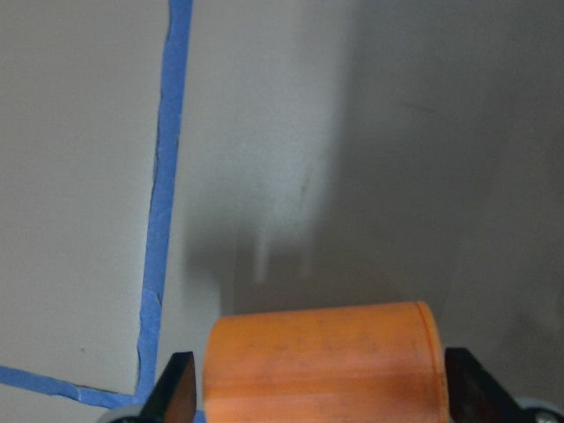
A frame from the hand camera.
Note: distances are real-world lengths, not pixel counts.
The distance of point (25, 227) from point (391, 68) is about 6.8 inches.
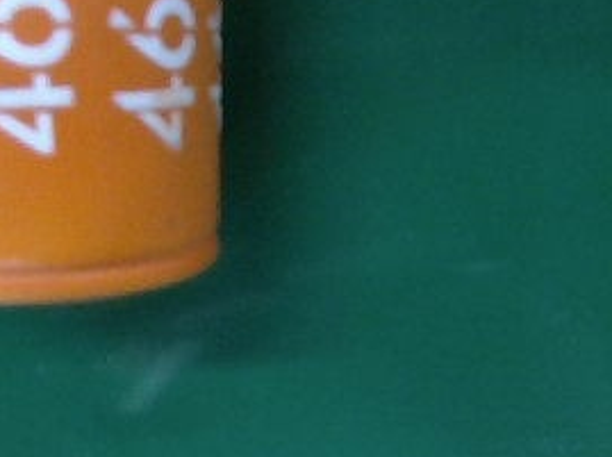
The distance of point (563, 48) from point (444, 117) is about 0.7 inches.
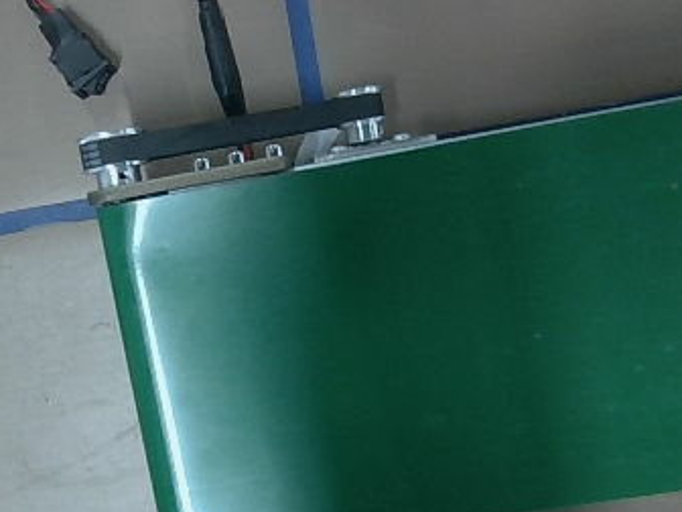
The distance of point (224, 72) from point (534, 382) is about 7.4 inches.
